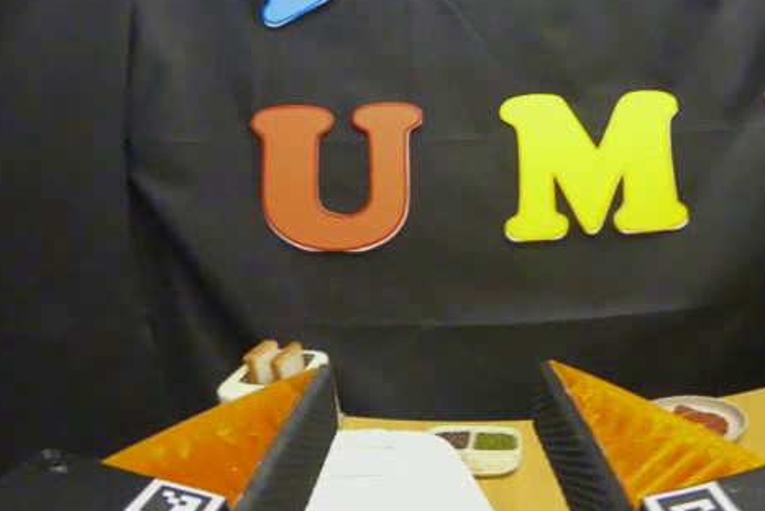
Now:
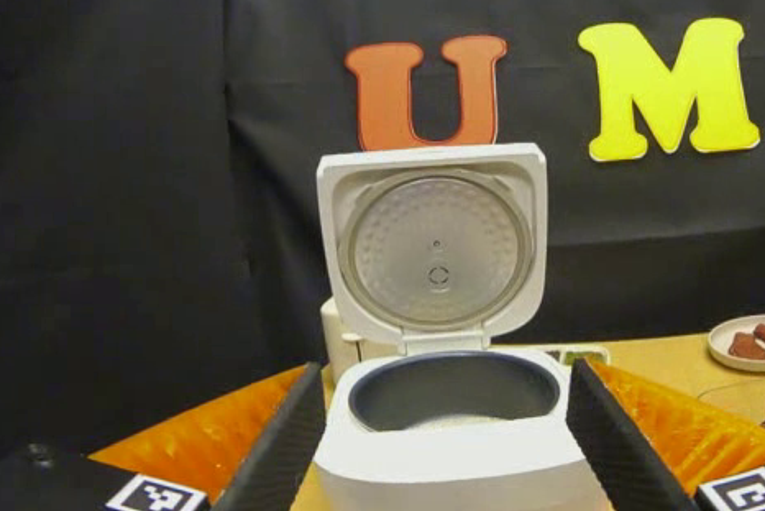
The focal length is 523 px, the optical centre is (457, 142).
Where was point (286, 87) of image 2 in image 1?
[189, 147]
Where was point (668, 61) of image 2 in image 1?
[595, 136]
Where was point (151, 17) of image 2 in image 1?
[52, 64]
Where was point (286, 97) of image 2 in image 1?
[188, 157]
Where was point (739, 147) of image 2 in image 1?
[665, 227]
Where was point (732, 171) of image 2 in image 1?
[656, 252]
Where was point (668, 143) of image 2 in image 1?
[590, 224]
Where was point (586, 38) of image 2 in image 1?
[509, 110]
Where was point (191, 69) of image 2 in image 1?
[90, 122]
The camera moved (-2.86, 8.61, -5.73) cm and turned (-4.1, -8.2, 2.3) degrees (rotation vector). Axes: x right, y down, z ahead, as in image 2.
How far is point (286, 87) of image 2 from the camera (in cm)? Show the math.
In image 1: (189, 147)
Lens distortion: too large to triangulate
Depth: about 102.0 cm
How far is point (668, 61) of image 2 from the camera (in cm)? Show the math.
In image 1: (595, 136)
Lens distortion: too large to triangulate
Depth: about 95.2 cm
